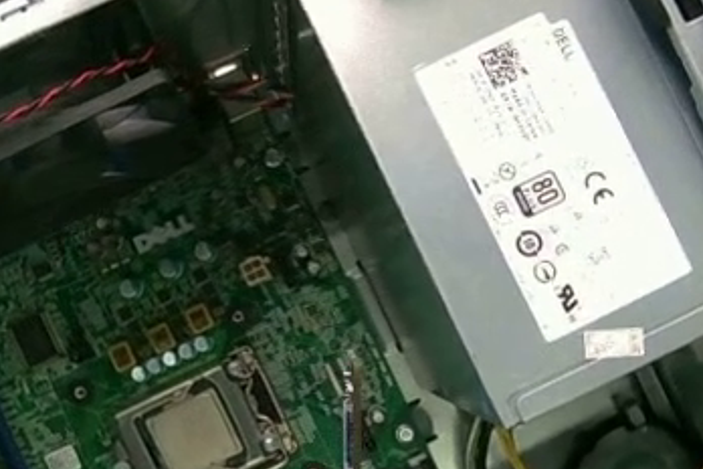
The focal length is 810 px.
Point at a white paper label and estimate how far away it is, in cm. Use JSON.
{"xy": [586, 241], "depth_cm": 20.5}
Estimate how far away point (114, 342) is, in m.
0.34
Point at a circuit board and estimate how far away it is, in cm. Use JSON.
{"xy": [192, 316], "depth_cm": 34.1}
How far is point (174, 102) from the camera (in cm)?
23.9
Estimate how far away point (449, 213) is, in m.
0.21
